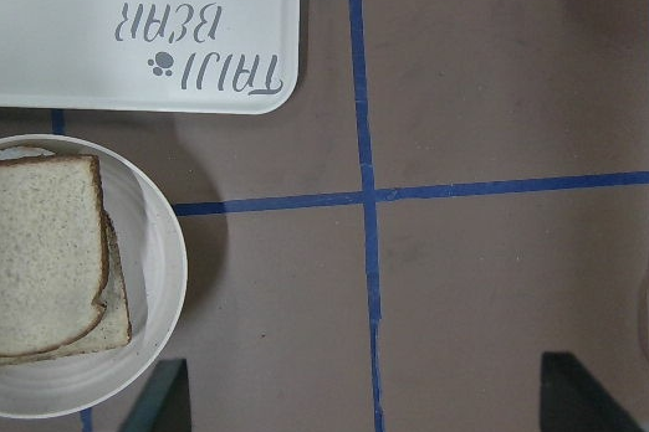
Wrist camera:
Operator: Left or right: which way must the jaws travel to line up with the bread at (19, 225)?
Robot: left
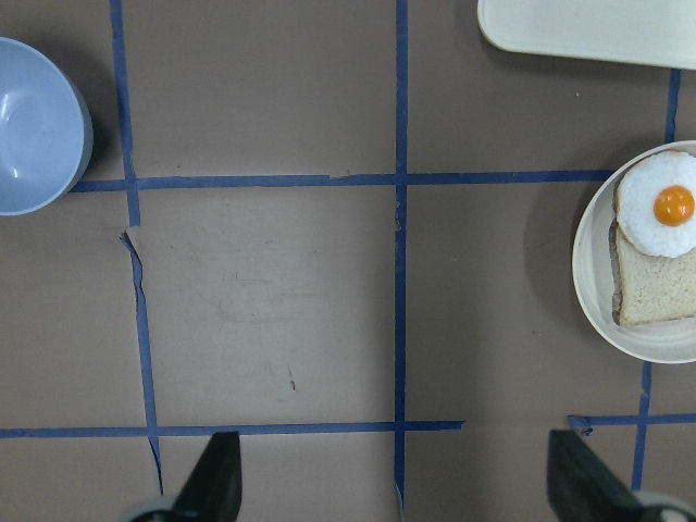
Operator: Left or right: which way must the jaws travel to line up with the bread at (654, 287)?
Robot: right
